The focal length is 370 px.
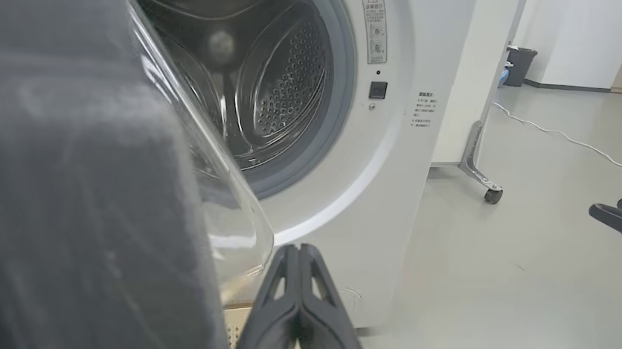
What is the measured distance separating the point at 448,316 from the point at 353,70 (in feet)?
1.918

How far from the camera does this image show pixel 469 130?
51.41 inches

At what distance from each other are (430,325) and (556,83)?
2.926 metres

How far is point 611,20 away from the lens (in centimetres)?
272.1

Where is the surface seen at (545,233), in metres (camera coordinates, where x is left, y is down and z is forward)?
(-0.705, 0.179, 1.109)

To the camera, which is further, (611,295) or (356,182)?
(611,295)

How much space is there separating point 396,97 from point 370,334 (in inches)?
18.49

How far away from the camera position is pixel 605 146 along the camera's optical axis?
6.180ft

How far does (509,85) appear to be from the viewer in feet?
9.751

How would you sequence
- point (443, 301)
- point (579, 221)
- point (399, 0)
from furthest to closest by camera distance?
point (579, 221) → point (443, 301) → point (399, 0)

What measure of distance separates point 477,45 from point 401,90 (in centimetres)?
83.0

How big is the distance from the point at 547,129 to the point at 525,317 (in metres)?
1.627

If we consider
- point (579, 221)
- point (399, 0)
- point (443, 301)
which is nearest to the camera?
point (399, 0)

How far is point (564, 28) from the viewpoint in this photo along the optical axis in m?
2.734

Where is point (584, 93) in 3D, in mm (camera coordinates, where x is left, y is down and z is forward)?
(-2136, -631, 2943)

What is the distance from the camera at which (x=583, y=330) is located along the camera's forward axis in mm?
766

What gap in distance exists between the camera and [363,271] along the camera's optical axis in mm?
592

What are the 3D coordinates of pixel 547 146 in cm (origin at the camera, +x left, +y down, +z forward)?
(-114.2, -13.4, 181.5)

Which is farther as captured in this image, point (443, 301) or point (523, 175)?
point (523, 175)

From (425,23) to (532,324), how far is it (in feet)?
2.259

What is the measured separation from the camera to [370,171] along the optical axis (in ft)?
1.702

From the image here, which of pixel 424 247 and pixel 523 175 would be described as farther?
pixel 523 175

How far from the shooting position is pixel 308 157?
50.0 cm
